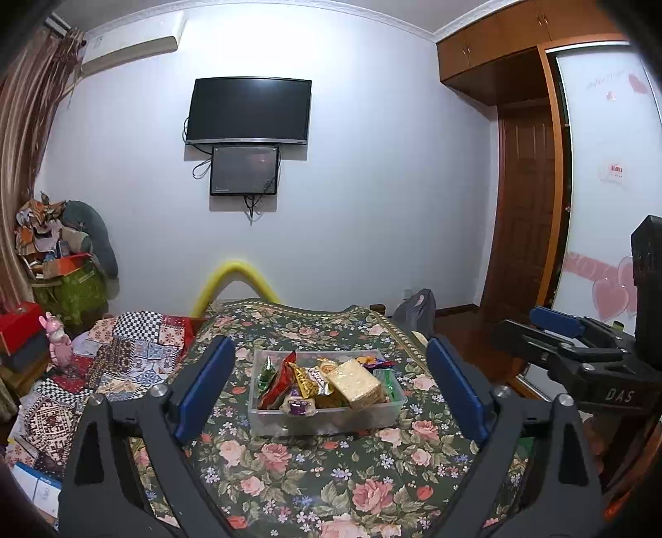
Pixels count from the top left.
The floral bedspread at (331, 484) lies at a distance from the pale yellow cracker pack at (359, 384) of about 16 centimetres.
The distance from the camera to point (485, 175) is 188 centimetres.
Measured from the camera, the patchwork quilt at (124, 356) is 68 centimetres away.
Between the red bag at (279, 383) and the wooden door at (526, 215), the one that lies farther from the camera is the wooden door.
The camera sees the TV at (248, 112) at a depth of 121 centimetres.
